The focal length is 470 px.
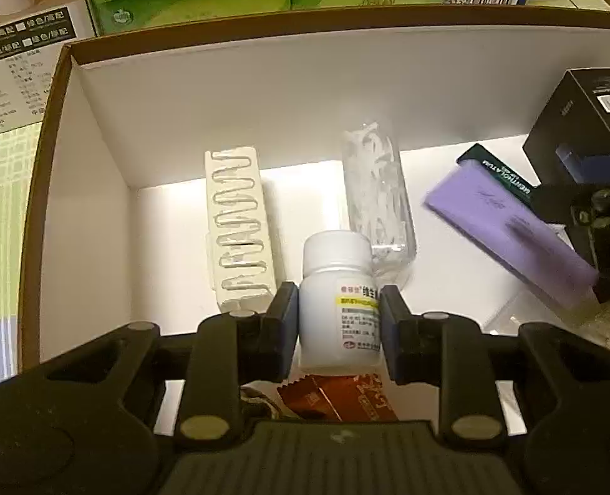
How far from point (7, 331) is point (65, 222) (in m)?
0.123

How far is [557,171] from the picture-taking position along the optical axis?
0.265 m

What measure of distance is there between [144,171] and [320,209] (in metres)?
0.107

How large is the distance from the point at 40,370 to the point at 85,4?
0.244m

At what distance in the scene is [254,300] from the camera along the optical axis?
204 mm

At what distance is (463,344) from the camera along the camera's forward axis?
0.089 meters

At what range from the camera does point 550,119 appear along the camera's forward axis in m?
0.258

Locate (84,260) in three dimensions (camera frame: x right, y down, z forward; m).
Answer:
(-0.093, 0.008, 0.181)

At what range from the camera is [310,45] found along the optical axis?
199 millimetres

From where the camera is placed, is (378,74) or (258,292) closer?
(258,292)

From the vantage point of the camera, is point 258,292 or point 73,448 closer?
point 73,448

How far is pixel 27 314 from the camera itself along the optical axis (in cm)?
12.5

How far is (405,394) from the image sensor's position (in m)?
0.228

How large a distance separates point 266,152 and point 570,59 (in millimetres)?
196

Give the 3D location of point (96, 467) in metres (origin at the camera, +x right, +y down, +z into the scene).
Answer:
(-0.028, 0.031, 0.054)

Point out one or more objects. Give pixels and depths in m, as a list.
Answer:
- green tube (500,173): 0.278 m
- white pill bottle (338,272): 0.147 m
- white ribbed strip (239,235): 0.217 m
- black carton (581,122): 0.230 m
- red packet (343,399): 0.215 m
- white cardboard box (350,19): 0.191 m

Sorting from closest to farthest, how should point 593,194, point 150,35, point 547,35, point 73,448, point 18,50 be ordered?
point 73,448
point 593,194
point 150,35
point 547,35
point 18,50

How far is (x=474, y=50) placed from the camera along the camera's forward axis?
0.218m
